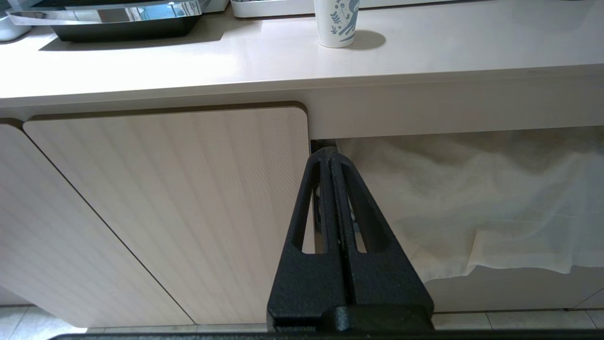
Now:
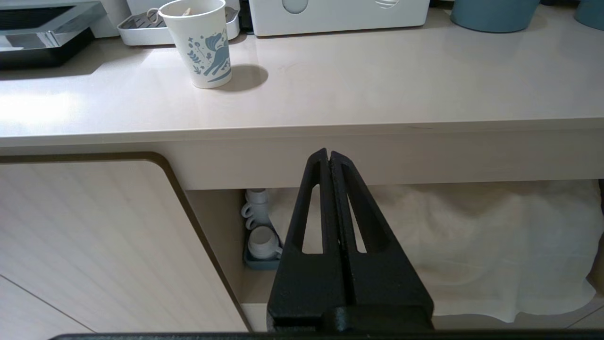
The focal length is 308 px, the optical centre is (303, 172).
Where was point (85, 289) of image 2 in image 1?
[183, 246]
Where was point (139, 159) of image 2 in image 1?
[289, 106]
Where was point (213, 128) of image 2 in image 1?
[361, 75]
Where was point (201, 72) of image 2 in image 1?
[337, 31]
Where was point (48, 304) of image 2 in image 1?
[142, 264]
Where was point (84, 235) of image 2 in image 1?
[208, 186]
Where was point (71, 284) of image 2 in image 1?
[173, 241]
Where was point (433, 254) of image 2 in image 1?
[495, 212]
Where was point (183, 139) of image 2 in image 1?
[333, 86]
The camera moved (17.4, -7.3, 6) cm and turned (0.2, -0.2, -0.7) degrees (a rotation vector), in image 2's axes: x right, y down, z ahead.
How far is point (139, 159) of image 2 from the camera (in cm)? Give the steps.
Match in image 1: (289, 106)
Lens distortion: small
Corrected for the turn = (289, 106) rotated by (-0.2, 0.2, 0.7) degrees = (291, 107)
Shift in x = 291 - 139 = 152 px
Pixels from centre = 291 - 303 = -12 px
Depth = (focal length × move right - pixels from centre × move ahead) / shift = (308 × 17.4 - (-12) × 6) / 152 = (5359.2 - (-72)) / 152 = 5431.2 / 152 = 35.7 cm
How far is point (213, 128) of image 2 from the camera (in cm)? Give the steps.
Match in image 1: (361, 75)
Lens distortion: small
Corrected for the turn = (361, 75) rotated by (-0.2, 0.2, 0.7) degrees = (363, 77)
Shift in x = 363 - 213 = 150 px
Pixels from centre = 363 - 303 = 60 px
Depth = (focal length × move right - pixels from centre × move ahead) / shift = (308 × 17.4 - 60 × 6) / 150 = (5359.2 - 360) / 150 = 4999.2 / 150 = 33.3 cm
